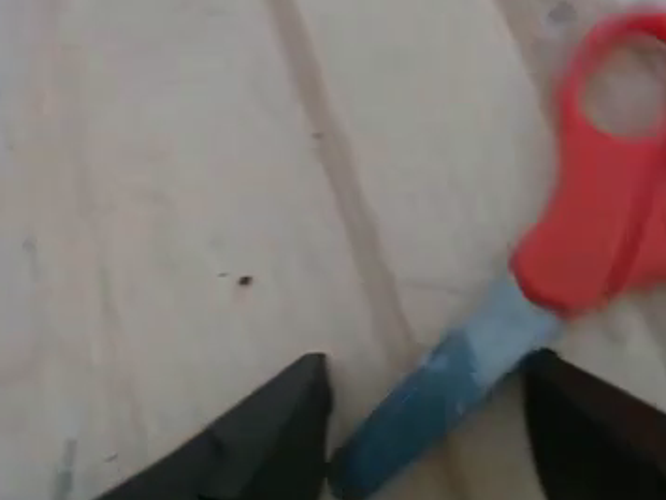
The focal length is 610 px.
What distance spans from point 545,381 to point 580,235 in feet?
0.086

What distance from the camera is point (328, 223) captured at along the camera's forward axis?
0.111m

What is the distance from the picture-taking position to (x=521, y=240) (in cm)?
10.1

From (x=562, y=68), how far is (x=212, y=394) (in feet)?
0.291

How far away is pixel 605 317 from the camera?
0.343 feet

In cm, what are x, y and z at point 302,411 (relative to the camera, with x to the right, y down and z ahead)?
(-0.4, 2.2, 8.3)

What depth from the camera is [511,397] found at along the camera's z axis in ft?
0.324

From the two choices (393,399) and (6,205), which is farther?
(6,205)

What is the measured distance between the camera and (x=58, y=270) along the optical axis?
11.2 centimetres

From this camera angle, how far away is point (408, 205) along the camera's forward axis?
111 millimetres

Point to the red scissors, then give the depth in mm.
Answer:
(610,223), 100 mm

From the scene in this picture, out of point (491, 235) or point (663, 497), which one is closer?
point (663, 497)

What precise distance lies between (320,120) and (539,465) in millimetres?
72

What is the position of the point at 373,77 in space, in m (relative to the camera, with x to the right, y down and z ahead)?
(0.008, -0.033, 0.117)

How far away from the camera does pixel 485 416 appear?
9.8cm

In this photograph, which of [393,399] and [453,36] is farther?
[453,36]

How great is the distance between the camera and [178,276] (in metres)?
0.110
